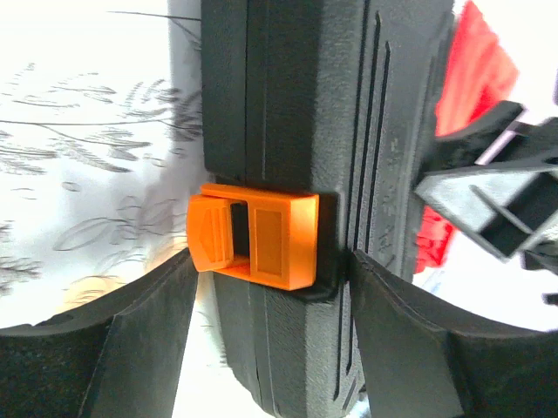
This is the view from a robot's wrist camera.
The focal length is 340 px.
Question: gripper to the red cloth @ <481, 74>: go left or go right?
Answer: right

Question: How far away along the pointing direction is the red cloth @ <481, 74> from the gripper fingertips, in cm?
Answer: 32.0

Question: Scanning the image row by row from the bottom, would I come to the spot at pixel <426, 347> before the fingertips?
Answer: yes

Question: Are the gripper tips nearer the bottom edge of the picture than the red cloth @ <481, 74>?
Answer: yes

